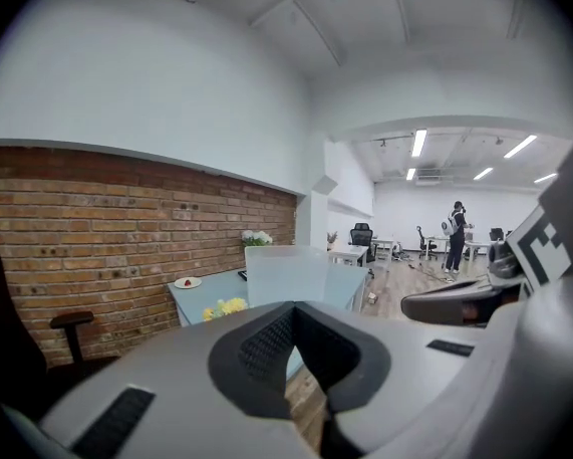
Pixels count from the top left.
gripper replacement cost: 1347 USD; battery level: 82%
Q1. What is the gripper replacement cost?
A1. 1347 USD

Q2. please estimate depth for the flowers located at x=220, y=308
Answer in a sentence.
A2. The depth is 45.2 centimeters.

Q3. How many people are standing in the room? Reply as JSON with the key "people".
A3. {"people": 1}

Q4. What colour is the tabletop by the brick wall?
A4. The tabletop is light blue.

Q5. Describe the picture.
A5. A gripper is in the foreground of a bright room with a brick wall, a table with flowers and a plate on it, and a person standing among desks and office chairs in the background.

